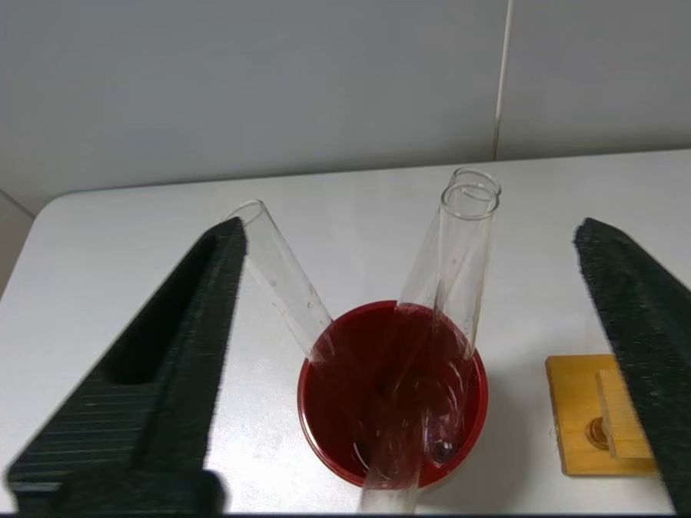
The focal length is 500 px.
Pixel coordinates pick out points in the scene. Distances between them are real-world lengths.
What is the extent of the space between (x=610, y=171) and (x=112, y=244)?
39.0 centimetres

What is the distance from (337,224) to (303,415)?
0.603ft

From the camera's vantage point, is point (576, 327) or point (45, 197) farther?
point (45, 197)

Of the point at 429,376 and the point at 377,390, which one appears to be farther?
the point at 377,390

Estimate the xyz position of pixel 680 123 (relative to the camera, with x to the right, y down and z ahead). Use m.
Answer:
(0.247, -0.100, 0.348)

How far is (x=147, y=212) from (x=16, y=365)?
0.475 ft

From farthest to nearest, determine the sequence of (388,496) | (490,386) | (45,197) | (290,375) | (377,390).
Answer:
(45,197), (290,375), (490,386), (377,390), (388,496)

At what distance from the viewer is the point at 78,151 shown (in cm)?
39.3

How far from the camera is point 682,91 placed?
1.057ft

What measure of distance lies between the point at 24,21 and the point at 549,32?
31.1cm

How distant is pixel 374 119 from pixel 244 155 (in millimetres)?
109

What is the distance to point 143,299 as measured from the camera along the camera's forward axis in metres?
0.376

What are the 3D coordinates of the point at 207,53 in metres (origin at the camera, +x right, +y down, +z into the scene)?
(-0.086, -0.129, 0.311)

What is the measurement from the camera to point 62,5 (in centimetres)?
28.5

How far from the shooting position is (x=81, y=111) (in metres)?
0.357

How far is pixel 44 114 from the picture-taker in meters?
0.361

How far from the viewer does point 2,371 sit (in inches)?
14.46

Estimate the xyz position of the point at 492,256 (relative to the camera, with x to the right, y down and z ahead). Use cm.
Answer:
(10.2, -0.2, 33.9)

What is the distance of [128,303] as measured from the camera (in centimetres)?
37.6

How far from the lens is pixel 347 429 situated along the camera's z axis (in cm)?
25.0

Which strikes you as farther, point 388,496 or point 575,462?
point 575,462

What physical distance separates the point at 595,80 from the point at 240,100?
0.790 feet

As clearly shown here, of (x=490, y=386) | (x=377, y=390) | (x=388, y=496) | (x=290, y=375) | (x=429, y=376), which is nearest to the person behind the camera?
(x=388, y=496)
